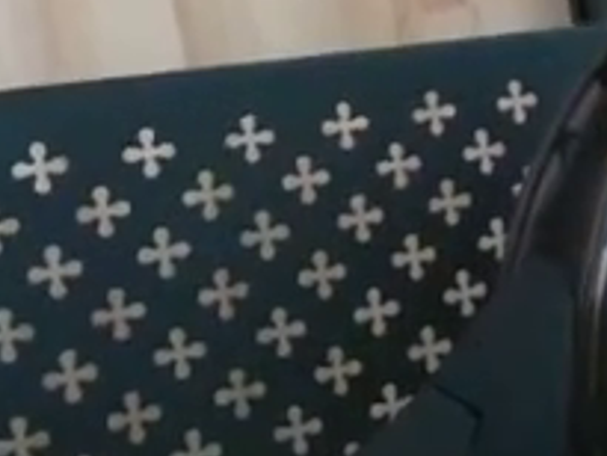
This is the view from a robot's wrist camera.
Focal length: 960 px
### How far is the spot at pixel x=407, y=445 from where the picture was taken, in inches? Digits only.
2.6

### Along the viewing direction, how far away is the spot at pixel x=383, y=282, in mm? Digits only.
167

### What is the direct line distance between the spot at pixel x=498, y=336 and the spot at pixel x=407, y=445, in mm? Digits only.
20

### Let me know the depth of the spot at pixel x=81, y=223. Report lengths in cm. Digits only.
16.0

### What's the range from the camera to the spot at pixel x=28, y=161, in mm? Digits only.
159

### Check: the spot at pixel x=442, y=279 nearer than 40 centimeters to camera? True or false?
true

